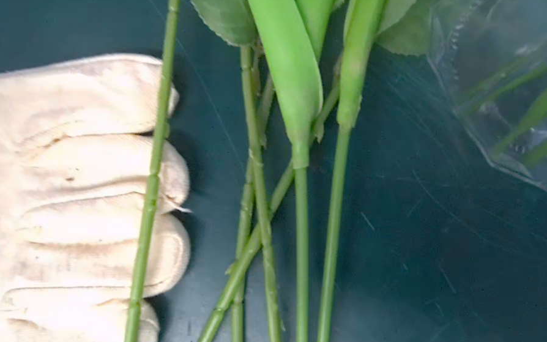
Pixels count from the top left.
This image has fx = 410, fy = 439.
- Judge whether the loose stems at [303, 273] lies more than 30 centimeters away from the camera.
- No.
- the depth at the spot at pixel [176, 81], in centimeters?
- Depth: 20.3 centimeters.
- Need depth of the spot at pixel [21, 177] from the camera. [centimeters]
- The spot at pixel [21, 177] sits about 20.1 centimeters away.
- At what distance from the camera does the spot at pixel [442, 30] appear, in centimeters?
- 16.5 centimeters.
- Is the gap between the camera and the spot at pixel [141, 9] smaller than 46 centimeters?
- Yes.
